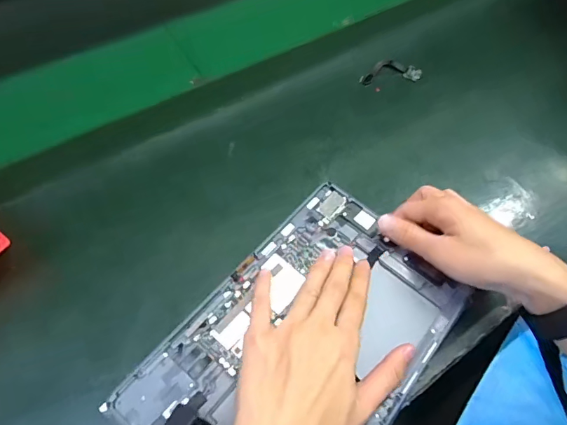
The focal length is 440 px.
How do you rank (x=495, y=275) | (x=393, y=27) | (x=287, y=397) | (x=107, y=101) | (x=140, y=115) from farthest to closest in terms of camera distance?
(x=107, y=101)
(x=393, y=27)
(x=140, y=115)
(x=495, y=275)
(x=287, y=397)

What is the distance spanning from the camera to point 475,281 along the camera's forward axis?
0.340 meters

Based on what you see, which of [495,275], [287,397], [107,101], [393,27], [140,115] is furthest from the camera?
[107,101]

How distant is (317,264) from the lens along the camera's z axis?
1.230ft

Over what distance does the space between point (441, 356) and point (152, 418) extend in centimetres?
23.6

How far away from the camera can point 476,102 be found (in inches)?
20.40

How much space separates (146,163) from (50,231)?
10.9 cm

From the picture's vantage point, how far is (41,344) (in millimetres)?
394

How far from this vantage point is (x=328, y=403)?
29.3 cm

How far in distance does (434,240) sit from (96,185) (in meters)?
0.338

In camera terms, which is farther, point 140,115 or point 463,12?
point 463,12

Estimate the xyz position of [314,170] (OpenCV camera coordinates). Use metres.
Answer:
(0.035, -0.046, 0.470)

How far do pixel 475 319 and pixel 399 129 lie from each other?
0.223m

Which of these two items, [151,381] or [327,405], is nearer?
[327,405]

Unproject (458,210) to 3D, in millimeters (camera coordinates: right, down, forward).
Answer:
(149, -2, 360)

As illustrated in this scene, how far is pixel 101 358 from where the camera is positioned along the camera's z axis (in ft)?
1.268

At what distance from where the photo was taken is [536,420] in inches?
19.14

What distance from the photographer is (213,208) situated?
457 millimetres

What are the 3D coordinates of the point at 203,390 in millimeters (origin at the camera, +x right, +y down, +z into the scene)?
(-57, 131, 339)

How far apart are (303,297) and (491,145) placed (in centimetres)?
29.3

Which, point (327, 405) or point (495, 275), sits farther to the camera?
point (495, 275)

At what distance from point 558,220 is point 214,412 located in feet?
1.211

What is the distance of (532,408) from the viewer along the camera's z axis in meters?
0.498
